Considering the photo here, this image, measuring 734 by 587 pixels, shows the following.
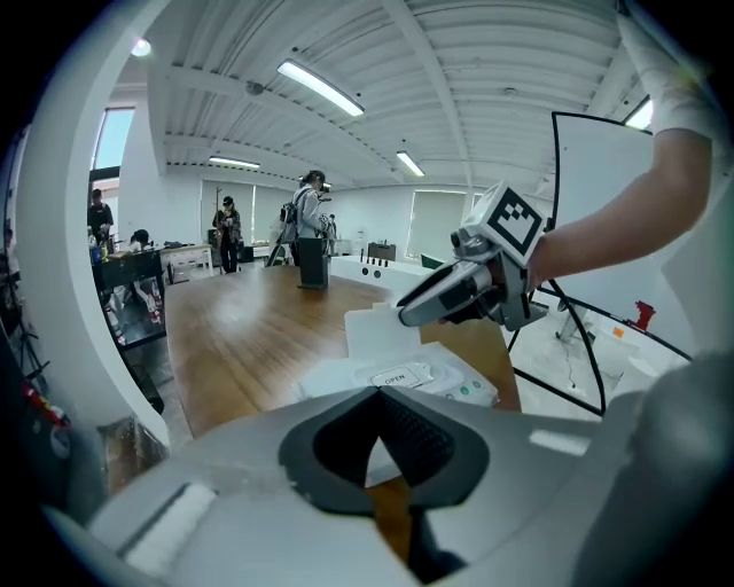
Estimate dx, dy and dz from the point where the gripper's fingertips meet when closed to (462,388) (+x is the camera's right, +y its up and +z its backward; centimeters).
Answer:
(7.5, -2.9, -2.5)

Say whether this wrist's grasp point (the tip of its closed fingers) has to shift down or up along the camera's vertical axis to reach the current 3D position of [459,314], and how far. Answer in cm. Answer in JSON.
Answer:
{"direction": "up", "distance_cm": 3.0}

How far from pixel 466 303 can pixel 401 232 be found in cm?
489.5

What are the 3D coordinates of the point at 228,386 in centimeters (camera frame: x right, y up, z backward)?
(-17.0, -10.7, -15.8)

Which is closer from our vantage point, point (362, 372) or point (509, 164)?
point (362, 372)

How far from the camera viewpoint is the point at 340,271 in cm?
260.3

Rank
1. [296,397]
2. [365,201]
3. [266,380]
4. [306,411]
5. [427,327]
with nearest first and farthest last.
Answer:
[306,411]
[296,397]
[266,380]
[427,327]
[365,201]

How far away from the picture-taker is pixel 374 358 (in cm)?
17.7

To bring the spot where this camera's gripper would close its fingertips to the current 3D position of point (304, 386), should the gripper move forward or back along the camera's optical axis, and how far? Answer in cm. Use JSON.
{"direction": "forward", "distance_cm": 4.0}

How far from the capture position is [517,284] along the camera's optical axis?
0.140m

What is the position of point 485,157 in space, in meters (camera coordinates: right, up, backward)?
(2.193, 2.679, -2.394)

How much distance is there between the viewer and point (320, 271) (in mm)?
540

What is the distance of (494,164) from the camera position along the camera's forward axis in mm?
2512

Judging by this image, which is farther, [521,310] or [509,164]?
[509,164]

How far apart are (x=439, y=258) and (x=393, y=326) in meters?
4.756

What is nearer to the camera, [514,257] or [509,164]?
[514,257]

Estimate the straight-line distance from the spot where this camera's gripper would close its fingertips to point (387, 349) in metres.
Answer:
0.071

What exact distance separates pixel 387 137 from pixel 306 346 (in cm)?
369.7

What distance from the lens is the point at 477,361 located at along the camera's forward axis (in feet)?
0.855

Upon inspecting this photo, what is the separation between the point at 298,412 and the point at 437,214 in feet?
16.313

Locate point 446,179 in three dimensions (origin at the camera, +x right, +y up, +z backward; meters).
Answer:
(1.926, 3.009, -3.685)

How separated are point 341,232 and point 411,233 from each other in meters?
2.261

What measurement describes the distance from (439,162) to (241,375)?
445.8 cm

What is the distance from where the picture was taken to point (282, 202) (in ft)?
16.078

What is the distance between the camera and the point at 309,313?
37.3 centimetres

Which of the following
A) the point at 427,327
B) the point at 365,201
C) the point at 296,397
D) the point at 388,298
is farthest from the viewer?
the point at 365,201

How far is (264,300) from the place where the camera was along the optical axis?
1.334 feet
